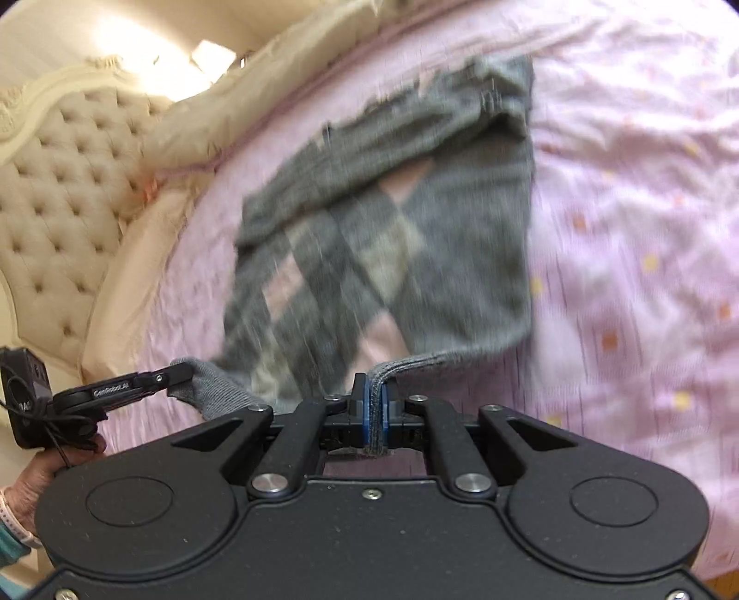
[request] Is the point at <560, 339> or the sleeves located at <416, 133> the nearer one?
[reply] the point at <560, 339>
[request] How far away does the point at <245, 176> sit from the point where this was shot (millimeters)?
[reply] 683 millimeters
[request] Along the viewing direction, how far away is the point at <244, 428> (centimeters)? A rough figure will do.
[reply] 8 centimeters
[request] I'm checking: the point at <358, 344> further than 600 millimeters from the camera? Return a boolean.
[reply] false
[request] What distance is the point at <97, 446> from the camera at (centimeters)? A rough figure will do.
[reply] 21 centimeters
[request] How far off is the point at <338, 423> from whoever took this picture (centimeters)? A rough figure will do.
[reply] 9 centimeters
